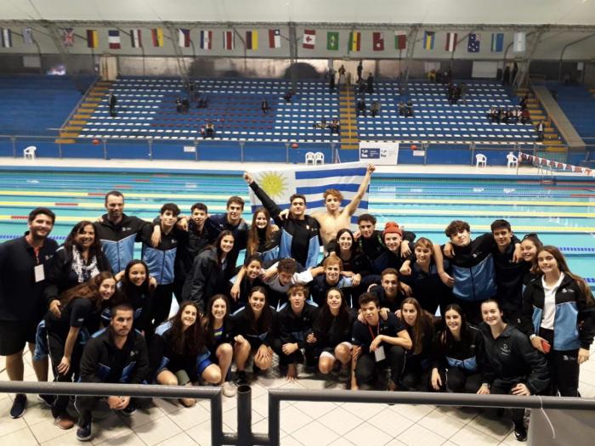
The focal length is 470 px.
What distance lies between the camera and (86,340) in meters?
3.35

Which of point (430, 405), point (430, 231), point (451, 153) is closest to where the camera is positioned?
point (430, 405)

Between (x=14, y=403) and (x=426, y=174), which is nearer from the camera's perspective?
(x=14, y=403)

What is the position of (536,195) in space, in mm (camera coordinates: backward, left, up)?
(-12180, -6229, 708)

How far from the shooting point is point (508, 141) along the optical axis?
1944cm

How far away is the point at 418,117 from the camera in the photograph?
2167cm

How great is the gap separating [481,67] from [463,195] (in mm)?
15382

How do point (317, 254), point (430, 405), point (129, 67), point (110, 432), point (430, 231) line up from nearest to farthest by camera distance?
point (430, 405)
point (110, 432)
point (317, 254)
point (430, 231)
point (129, 67)

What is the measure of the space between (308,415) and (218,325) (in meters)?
1.79

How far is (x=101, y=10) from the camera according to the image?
18781mm

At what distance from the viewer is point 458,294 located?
400 cm

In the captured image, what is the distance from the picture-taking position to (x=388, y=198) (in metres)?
12.0

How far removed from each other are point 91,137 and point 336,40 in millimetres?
11072

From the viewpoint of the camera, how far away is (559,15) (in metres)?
17.9

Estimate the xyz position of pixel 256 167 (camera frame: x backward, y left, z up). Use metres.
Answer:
(-16.14, 1.42, 1.91)

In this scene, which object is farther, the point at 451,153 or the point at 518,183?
the point at 451,153

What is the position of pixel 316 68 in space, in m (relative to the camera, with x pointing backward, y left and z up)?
(-25.12, -1.03, 8.31)

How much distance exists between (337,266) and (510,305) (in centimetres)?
145

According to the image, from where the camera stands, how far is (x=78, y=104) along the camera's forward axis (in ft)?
76.2

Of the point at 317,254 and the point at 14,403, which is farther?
the point at 317,254

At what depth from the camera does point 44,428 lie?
2.93 metres

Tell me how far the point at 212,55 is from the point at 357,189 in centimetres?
2152

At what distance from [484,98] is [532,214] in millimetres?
14977
